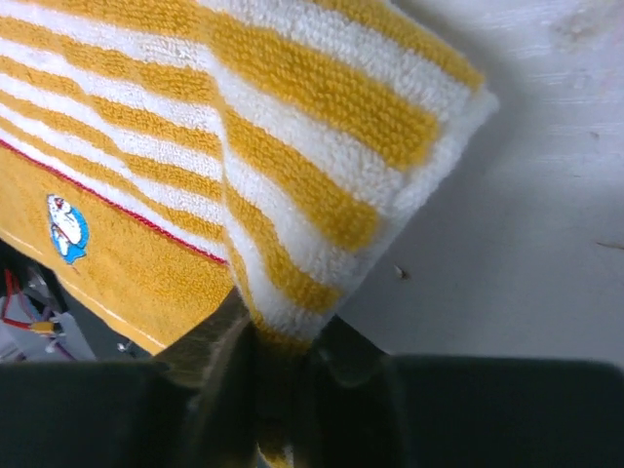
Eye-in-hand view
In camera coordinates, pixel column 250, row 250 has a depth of 0.102m.
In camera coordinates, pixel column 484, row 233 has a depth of 0.099m.
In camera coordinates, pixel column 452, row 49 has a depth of 0.083m.
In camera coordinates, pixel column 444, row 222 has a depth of 0.104m.
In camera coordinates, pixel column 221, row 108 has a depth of 0.100m.
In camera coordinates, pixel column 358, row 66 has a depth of 0.079m.
